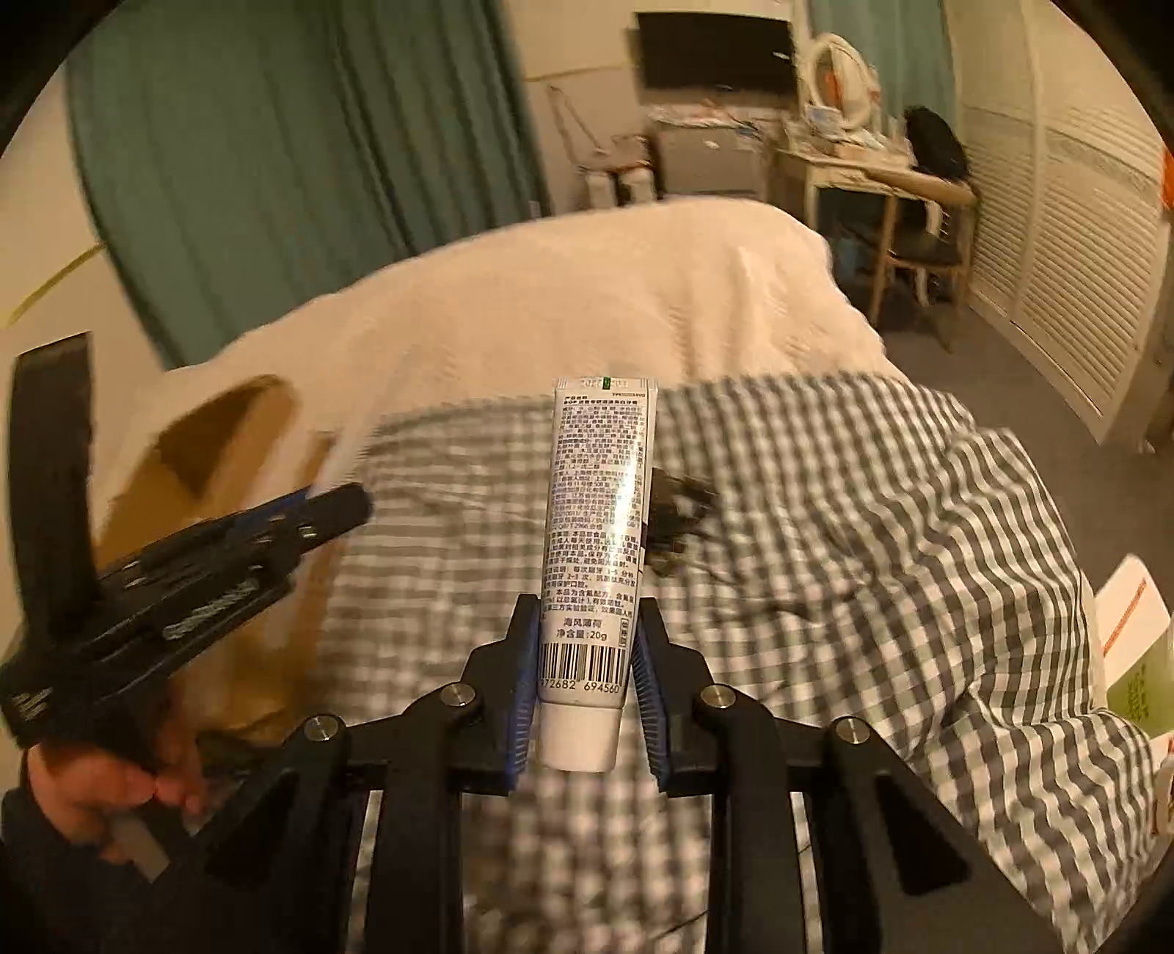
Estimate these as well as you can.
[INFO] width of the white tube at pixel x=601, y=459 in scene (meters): 0.023
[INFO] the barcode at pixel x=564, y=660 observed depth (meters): 0.101
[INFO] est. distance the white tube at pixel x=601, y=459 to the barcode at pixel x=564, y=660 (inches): 1.9
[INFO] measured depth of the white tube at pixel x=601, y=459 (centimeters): 11.0
